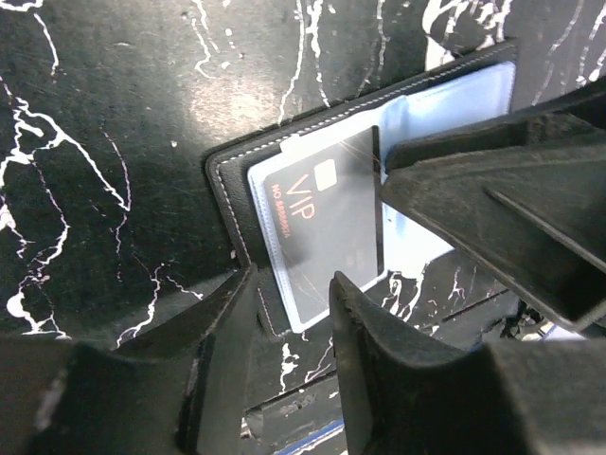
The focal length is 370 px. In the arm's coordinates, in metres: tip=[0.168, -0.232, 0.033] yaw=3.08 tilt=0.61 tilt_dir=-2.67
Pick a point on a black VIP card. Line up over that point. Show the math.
Black VIP card: pixel (323, 198)
Going straight down, the gripper lands at: (274, 257)
Offset right in the image ≈ 0.023 m
Offset up in the image ≈ 0.023 m
Image right, in the arm's axes = (cos(yaw), sin(yaw)) = (cos(3.08), sin(3.08)) = (-0.998, 0.062)
Image up, in the arm's axes = (-sin(yaw), cos(yaw)) = (-0.062, -0.998)
Move = offset right × image right + offset up × image up = 0.023 × (-0.998, 0.062) + 0.023 × (-0.062, -0.998) = (-0.024, -0.022) m
Target = tip + move = (0.168, -0.232) + (-0.024, -0.022) = (0.144, -0.254) m
Distance to move = √((-0.024)² + (-0.022)²) = 0.033 m
Lined up already (within 0.02 m)? 0.033 ≥ 0.02, so no
